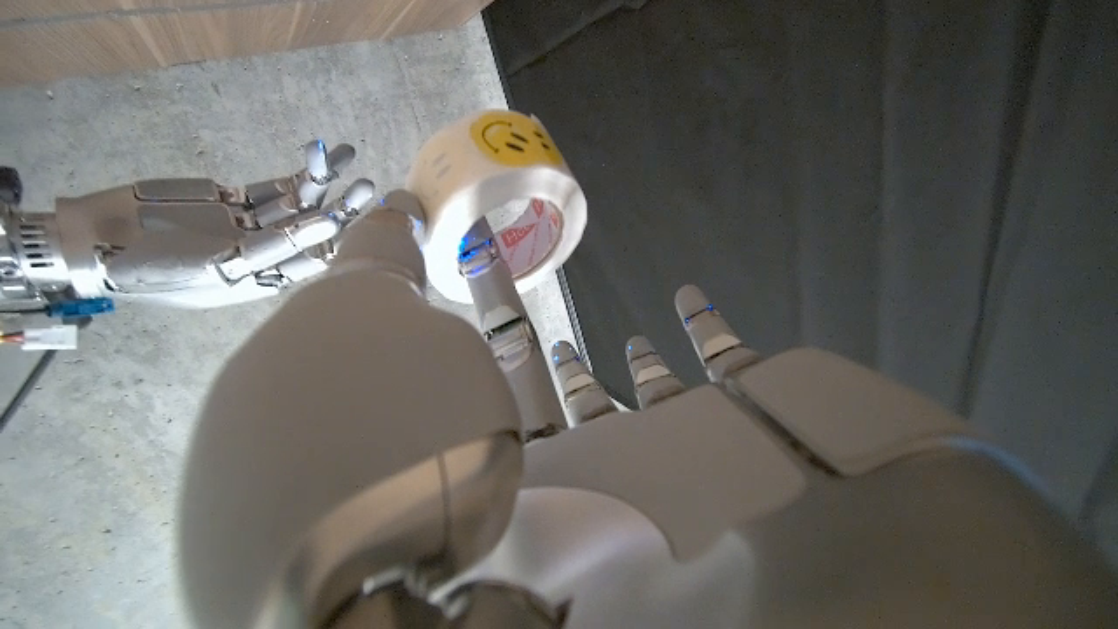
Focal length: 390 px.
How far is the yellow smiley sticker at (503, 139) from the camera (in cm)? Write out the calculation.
Real size ≈ 2.8 cm
Endpoints: (474, 139), (551, 139)
Apparent size = 551 − 474 = 77 px
Depth = focal length × real size / apparent size = 390 × 2.8 / 77 = 14.2 cm
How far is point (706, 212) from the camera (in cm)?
57.5
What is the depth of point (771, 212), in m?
0.496
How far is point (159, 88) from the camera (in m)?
0.616
